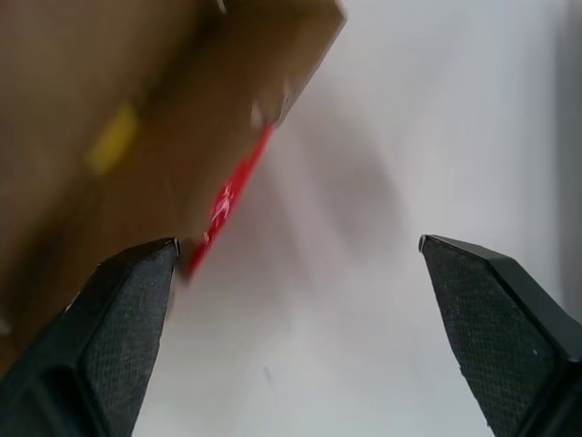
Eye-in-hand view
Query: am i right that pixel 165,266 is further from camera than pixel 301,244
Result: nope
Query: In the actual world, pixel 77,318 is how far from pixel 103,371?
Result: Around 1.0cm, point to point.
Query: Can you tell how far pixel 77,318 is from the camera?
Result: 6.2cm or so.
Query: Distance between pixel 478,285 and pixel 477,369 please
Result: Estimated: 1.8cm.
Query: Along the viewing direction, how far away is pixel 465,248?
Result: It's roughly 8.6cm from the lens.
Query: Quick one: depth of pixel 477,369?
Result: I'd say 7.6cm.
